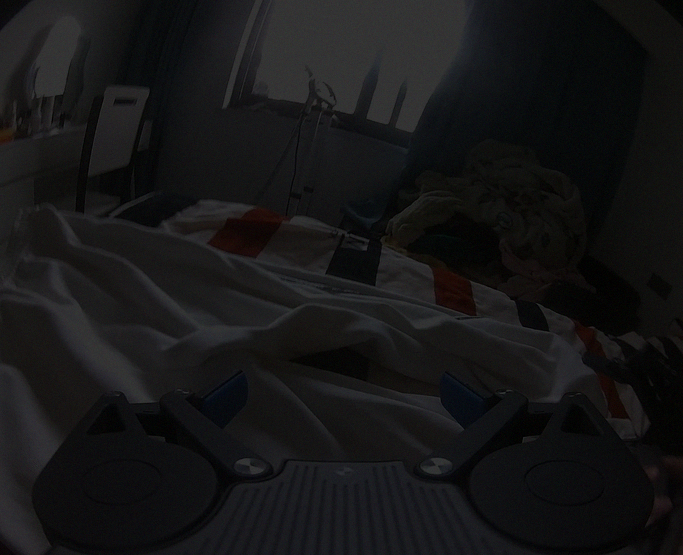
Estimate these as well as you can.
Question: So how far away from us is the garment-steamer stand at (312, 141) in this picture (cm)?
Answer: approximately 139 cm

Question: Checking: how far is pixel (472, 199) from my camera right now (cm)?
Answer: approximately 135 cm

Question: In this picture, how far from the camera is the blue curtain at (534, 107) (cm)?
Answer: approximately 133 cm

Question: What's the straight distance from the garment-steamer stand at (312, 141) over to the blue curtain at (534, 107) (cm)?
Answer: approximately 127 cm

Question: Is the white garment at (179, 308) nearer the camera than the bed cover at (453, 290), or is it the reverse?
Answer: the white garment

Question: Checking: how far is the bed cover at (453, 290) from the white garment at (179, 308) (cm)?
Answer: approximately 51 cm

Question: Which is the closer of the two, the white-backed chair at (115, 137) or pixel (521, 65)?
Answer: the white-backed chair at (115, 137)

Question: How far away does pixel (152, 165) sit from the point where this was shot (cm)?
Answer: approximately 148 cm

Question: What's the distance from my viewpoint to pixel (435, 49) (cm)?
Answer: approximately 135 cm

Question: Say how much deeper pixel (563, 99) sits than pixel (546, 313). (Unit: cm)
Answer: approximately 60 cm

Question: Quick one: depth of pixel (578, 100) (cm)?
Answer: approximately 124 cm

